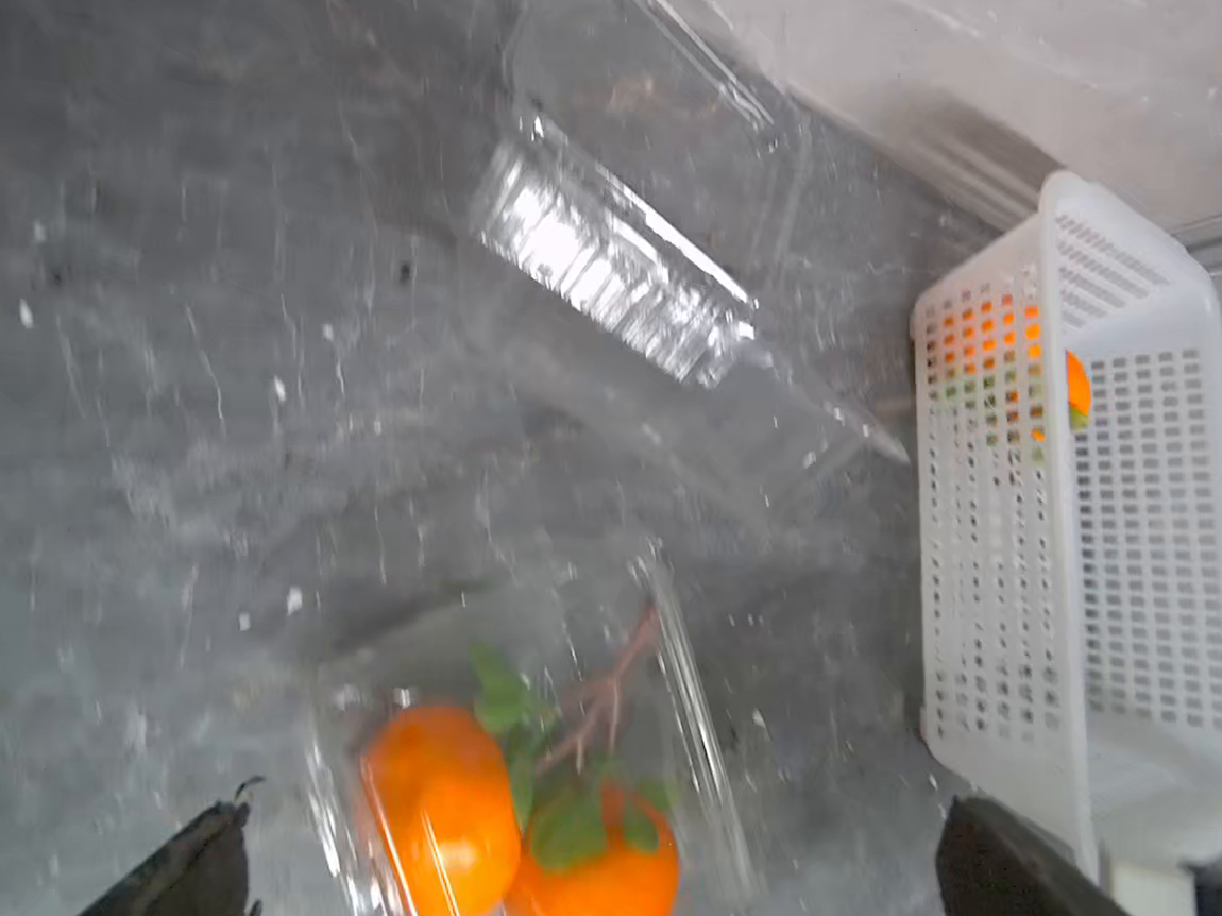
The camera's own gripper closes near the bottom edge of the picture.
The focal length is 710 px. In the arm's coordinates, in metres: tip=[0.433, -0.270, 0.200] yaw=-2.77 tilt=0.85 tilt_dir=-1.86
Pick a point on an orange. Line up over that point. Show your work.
Orange: at (437, 776)
Going straight down, the gripper lands at: (292, 685)
Gap right in the image ≈ 0.031 m
Gap up in the image ≈ -0.021 m
Image right, in the arm's axes = (cos(yaw), sin(yaw)) = (cos(-2.77), sin(-2.77)) = (-0.932, -0.363)
Image up, in the arm's axes = (-sin(yaw), cos(yaw)) = (0.363, -0.932)
Move = gap right × image right + gap up × image up = 0.031 × (-0.932, -0.363) + (-0.021) × (0.363, -0.932) = (-0.037, 0.008) m
Target = tip + move = (0.433, -0.270) + (-0.037, 0.008) = (0.396, -0.262) m
Distance to move = √((-0.037)² + 0.008²) = 0.038 m
Lined up before the move (within 0.02 m)? 0.038 ≥ 0.02, so no
